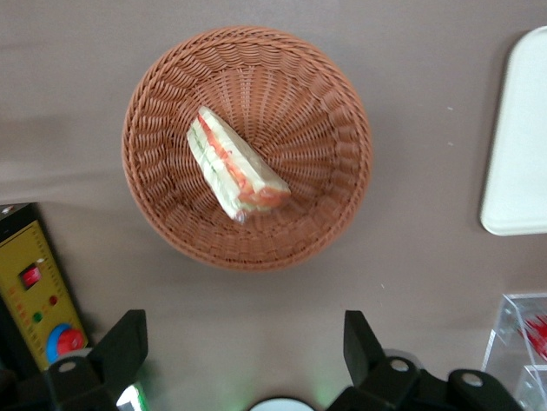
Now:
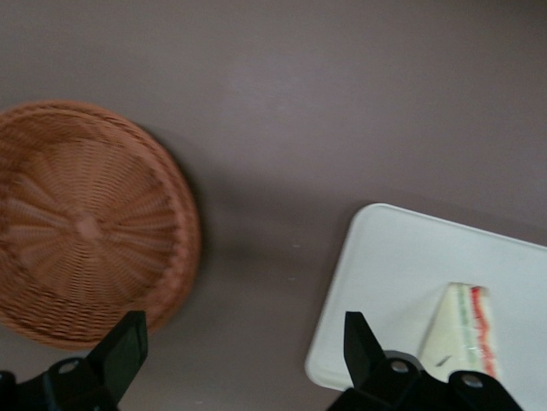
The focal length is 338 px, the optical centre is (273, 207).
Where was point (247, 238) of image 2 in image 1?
[400, 117]
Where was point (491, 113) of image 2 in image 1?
out of view
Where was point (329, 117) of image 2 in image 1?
out of view
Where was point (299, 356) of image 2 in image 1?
[470, 216]
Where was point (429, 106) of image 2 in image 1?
out of view
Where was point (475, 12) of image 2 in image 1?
out of view
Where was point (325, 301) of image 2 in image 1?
[488, 154]
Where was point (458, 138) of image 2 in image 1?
out of view
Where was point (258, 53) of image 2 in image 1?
out of view
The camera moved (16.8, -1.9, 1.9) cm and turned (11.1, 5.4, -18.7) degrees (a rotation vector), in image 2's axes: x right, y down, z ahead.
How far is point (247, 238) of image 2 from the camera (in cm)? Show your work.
In image 1: (400, 117)
Lens distortion: small
Corrected for the turn = (400, 117) rotated by (-11.1, -5.4, 18.7) degrees = (374, 223)
Shift in x = 374 - 247 = 127 px
Pixels from centre = 374 - 273 = 101 px
Depth = (focal length × move right - pixels from centre × move ahead) / shift = (338 × 16.8 - 101 × 1.9) / 127 = (5678.4 - 191.9) / 127 = 5486.5 / 127 = 43.2 cm
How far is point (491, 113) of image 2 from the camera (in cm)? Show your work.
In image 1: out of view, so can't triangulate
Depth by eye ≈ 39.7 cm
